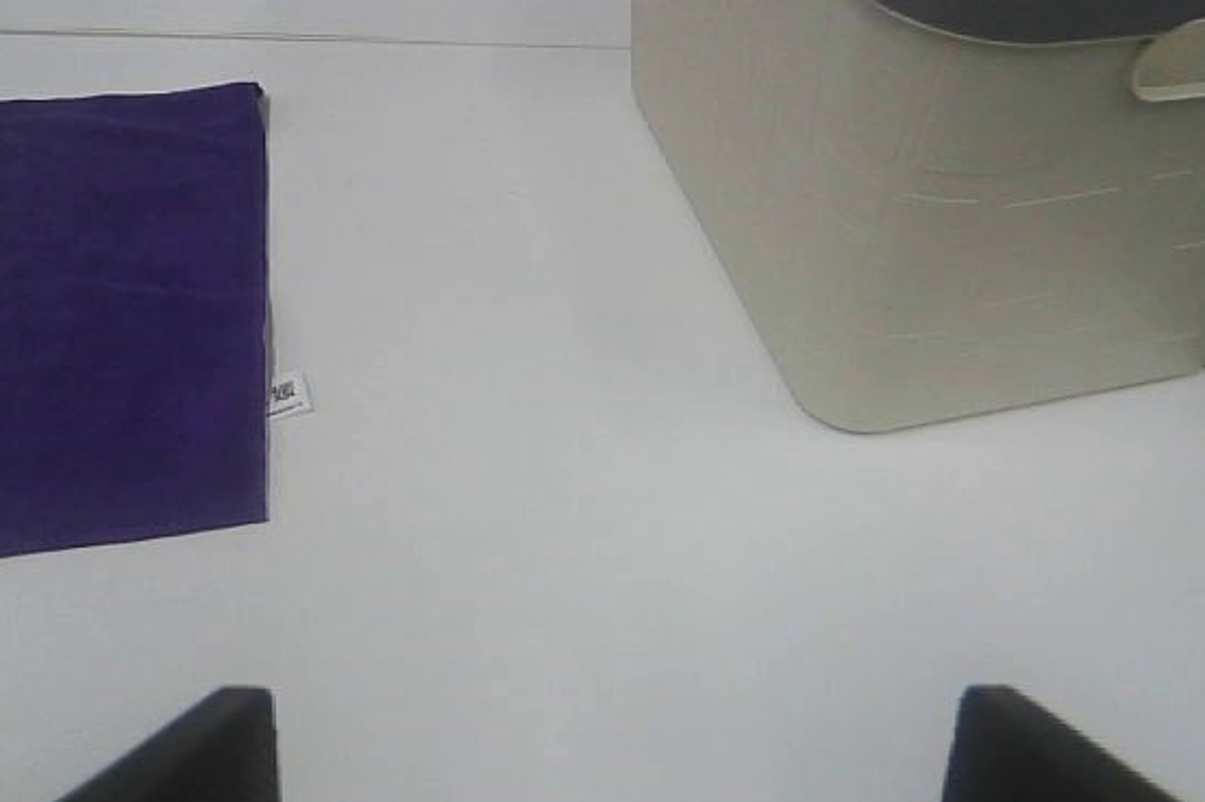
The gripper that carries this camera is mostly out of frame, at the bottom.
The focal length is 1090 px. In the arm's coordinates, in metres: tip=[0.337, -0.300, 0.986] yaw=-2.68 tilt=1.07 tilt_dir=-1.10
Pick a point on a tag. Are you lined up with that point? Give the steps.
Tag: pixel (292, 401)
Going straight down, the gripper lands: below the picture
Error right in the picture ≈ -0.133 m
Error up in the picture ≈ 0.280 m
Picture right, in the arm's axes = (cos(yaw), sin(yaw)) = (cos(-2.68), sin(-2.68)) = (-0.895, -0.445)
Picture up, in the arm's axes = (-sin(yaw), cos(yaw)) = (0.445, -0.895)
Move = error right × picture right + error up × picture up = -0.133 × (-0.895, -0.445) + 0.280 × (0.445, -0.895) = (0.244, -0.191) m
Target = tip + move = (0.337, -0.300) + (0.244, -0.191) = (0.581, -0.491) m
Length of the move = √(0.244² + (-0.191)²) = 0.310 m
Lined up (within 0.02 m)? 0.310 ≥ 0.02, so no
